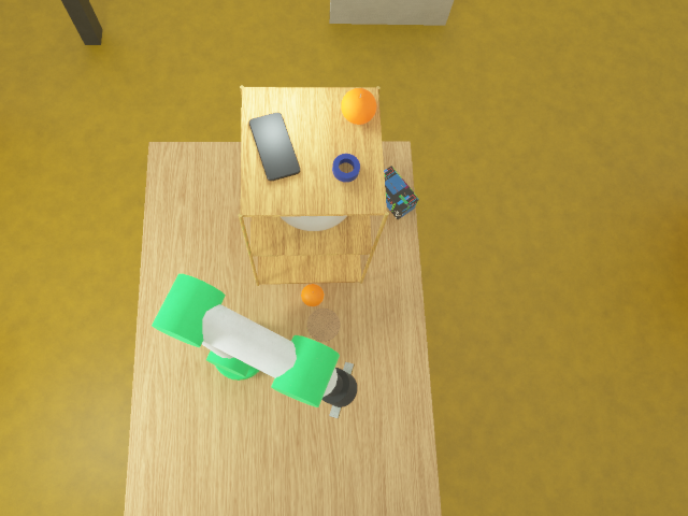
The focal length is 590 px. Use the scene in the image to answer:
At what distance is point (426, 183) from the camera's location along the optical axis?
2.625 meters

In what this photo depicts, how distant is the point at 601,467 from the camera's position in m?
2.304

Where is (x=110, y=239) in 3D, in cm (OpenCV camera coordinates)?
(-96.7, -7.8, 244.3)

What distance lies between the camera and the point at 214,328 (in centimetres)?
117.8

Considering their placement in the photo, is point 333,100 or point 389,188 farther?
point 389,188

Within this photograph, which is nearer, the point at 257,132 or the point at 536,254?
the point at 257,132

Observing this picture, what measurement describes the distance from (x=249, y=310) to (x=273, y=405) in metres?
0.266

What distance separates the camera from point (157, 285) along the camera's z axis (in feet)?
5.346

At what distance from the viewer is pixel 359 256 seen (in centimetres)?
168.7

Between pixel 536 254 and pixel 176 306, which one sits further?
pixel 536 254

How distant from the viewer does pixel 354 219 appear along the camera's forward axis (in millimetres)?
1446

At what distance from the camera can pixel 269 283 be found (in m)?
1.644

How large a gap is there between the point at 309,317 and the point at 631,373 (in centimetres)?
153.8

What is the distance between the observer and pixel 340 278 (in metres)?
1.662

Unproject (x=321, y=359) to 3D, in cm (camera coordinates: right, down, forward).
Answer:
(-4.5, 20.7, 120.5)

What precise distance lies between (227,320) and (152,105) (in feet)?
5.837

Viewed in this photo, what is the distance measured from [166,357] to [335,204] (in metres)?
0.707
